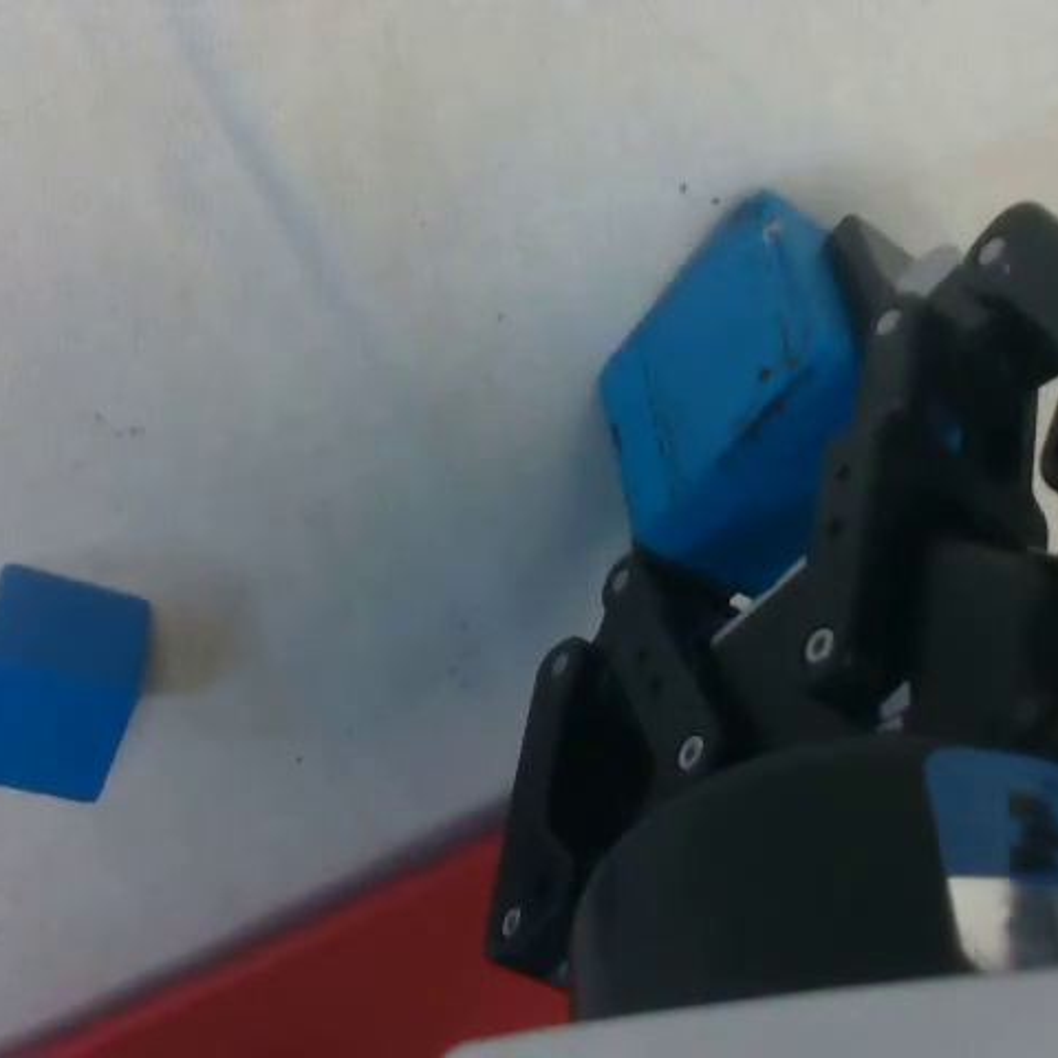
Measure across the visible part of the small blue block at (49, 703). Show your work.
Actual size ≈ 4.0 cm
Edge pixels: (24, 789), (86, 582)
Size in pixels = sqrt((86 - 24)^2 + (789 - 582)^2) = 216 px
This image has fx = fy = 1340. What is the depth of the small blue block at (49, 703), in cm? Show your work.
Depth = focal length * actual size / size in pixels = 1340 * 4.0 / 216 = 24.8 cm
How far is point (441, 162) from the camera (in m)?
0.228
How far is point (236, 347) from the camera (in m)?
0.240
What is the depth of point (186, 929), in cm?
32.1
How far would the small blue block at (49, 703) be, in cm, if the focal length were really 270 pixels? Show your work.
Depth = focal length * actual size / size in pixels = 270 * 4.0 / 216 = 5.0 cm
